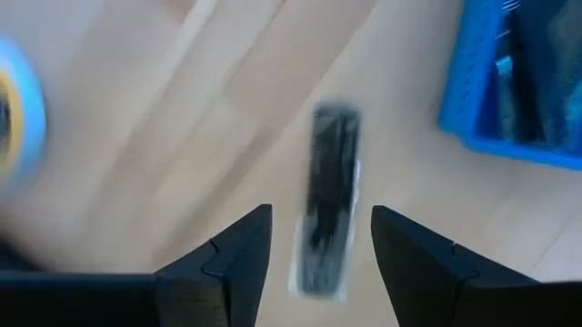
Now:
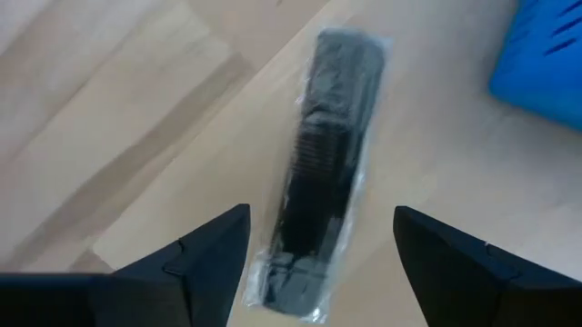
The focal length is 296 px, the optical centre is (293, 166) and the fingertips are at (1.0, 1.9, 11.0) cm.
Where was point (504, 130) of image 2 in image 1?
[457, 154]
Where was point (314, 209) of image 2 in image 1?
[326, 222]
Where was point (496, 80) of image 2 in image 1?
[442, 121]
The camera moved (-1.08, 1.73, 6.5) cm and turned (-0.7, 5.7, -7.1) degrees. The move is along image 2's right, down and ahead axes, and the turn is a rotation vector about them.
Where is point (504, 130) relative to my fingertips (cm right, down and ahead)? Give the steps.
Match in image 1: (457, 154)
Lens distortion: small
Corrected for the turn = (457, 154) rotated by (0.7, -5.7, 7.1) degrees = (421, 169)
Disparity in x = 421 − 504 = -83 px
Pixels from centre = 421 − 293 = 128 px
Depth = (focal length × move right − pixels from centre × move ahead) ÷ disparity = (296 × (-1.08) − 128 × 6.5) ÷ (-83) = (-319.68 − 832) ÷ (-83) = -1151.68 ÷ (-83) = 13.9 cm
Right of the camera = (x − centre x) × depth ÷ focal length = (504 − 293) × 13.9 ÷ 296 = 9.9 cm
Down from the camera = (y − centre y) × depth ÷ focal length = (130 − 166) × 13.9 ÷ 296 = -1.7 cm
From the fingertips = (right, down, depth) − fingertips = (9.9, -1.7, 13.9) − (1.0, 1.9, 11.0) = (8.9, -3.6, 2.9) cm
Between the fingers? no
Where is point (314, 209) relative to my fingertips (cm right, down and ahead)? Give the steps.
Match in image 1: (326, 222)
Lens distortion: small
Corrected for the turn = (326, 222) rotated by (0.7, -5.7, 7.1) degrees = (290, 220)
Disparity in x = 290 − 314 = -24 px
Pixels from centre = 290 − 293 = -3 px
Depth = (focal length × move right − pixels from centre × move ahead) ÷ disparity = (296 × (-1.08) − (-3) × 6.5) ÷ (-24) = (-319.68 − (-19.5)) ÷ (-24) = -300.18 ÷ (-24) = 12.5 cm
Right of the camera = (x − centre x) × depth ÷ focal length = (314 − 293) × 12.5 ÷ 296 = 0.9 cm
Down from the camera = (y − centre y) × depth ÷ focal length = (209 − 166) × 12.5 ÷ 296 = 1.8 cm
From the fingertips = (right, down, depth) − fingertips = (0.9, 1.8, 12.5) − (1.0, 1.9, 11.0) = (-0.1, -0.1, 1.5) cm
Between the fingers? maybe
